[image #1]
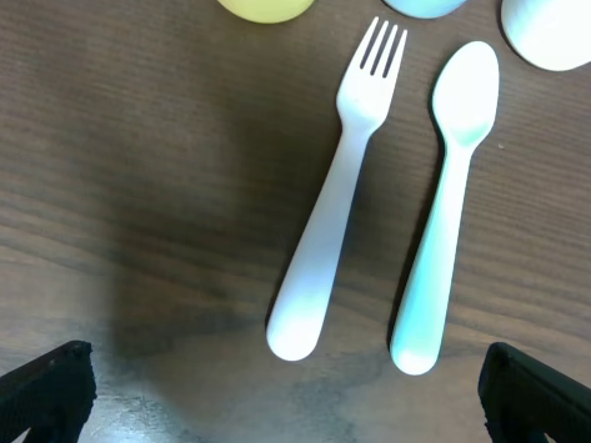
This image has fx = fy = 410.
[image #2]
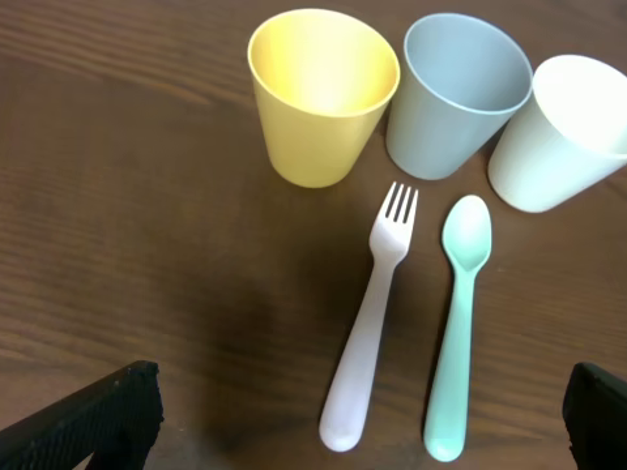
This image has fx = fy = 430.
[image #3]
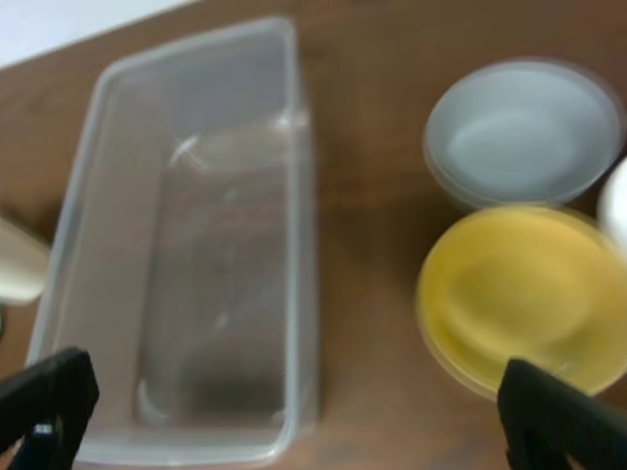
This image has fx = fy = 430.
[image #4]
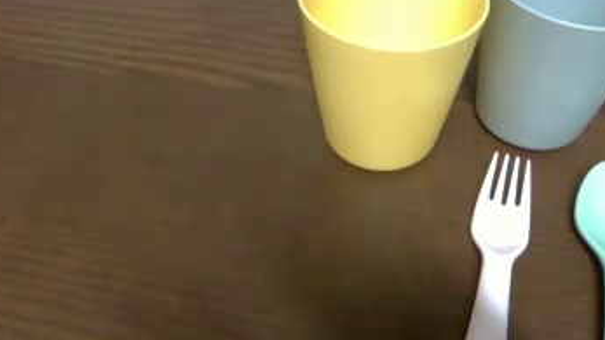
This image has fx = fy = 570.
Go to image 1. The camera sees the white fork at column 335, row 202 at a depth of 17.9 cm.
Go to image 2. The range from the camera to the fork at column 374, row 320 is 23.6 cm.
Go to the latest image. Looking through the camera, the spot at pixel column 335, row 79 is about 23.2 cm away.
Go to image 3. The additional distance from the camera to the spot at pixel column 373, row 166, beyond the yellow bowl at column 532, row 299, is 7.5 cm.
